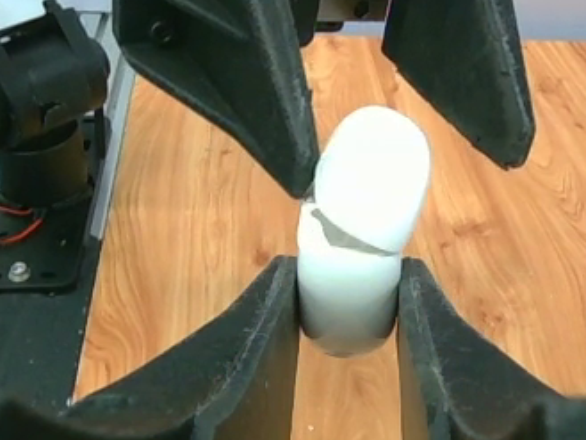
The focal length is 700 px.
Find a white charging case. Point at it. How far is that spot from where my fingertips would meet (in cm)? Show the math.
Where the fingertips would meet: at (349, 275), depth ≈ 14.9 cm
White charging case: at (373, 177), depth ≈ 13.0 cm
Ahead = object depth - fingertip depth = 13.0 - 14.9 = -1.9 cm
Right of the fingertips ≈ 0.5 cm
Down from the fingertips ≈ -2.1 cm
Distance = √(ahead² + right² + down²) = √((-1.9)² + 0.5² + (-2.1)²) = 2.9 cm
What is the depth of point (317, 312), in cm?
12.9
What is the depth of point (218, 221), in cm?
53.7
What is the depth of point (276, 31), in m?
0.146
